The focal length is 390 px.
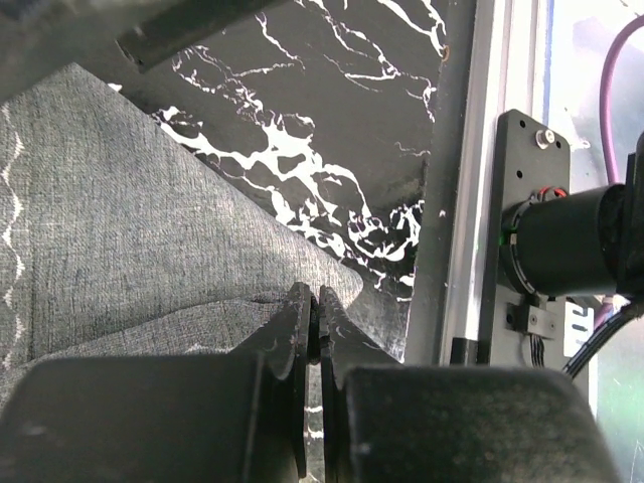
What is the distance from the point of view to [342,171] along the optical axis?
221 millimetres

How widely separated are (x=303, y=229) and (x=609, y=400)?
0.883ft

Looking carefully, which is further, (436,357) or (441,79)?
(441,79)

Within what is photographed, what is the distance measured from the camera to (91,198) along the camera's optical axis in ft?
0.533

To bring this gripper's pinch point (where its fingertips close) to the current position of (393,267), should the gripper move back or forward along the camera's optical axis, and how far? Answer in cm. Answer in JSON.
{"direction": "forward", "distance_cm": 7.8}

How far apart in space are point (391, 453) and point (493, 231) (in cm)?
25.3

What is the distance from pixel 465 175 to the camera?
0.272 metres

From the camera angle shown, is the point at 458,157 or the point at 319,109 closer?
the point at 319,109

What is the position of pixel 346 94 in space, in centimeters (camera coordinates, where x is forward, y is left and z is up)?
(23.0, -1.4, 8.9)

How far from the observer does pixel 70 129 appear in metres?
0.161

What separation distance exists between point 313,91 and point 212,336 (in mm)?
144

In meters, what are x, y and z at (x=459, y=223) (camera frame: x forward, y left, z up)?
(0.267, -0.092, 0.015)

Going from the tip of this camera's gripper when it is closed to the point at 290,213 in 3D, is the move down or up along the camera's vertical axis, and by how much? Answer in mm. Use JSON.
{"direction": "up", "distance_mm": 35}

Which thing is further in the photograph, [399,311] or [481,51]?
[481,51]

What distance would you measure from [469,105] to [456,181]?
58 mm

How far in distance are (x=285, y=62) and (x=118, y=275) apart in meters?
0.141

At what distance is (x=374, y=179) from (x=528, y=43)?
0.202 meters

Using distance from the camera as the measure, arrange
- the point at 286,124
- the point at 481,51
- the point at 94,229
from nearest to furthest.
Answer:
1. the point at 94,229
2. the point at 286,124
3. the point at 481,51

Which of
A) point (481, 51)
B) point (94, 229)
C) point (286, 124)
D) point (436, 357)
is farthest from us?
point (481, 51)

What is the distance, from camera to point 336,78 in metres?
0.229

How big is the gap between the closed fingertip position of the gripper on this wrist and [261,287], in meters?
0.031

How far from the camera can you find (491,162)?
0.273 meters

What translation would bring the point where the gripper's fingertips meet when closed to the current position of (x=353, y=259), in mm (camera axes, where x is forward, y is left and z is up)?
(67, -18, 12)

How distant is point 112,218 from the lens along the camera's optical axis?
161mm

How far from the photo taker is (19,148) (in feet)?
0.477

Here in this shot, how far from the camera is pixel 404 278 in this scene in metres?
0.229

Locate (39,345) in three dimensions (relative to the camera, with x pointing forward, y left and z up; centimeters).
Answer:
(15.1, 11.0, -3.9)
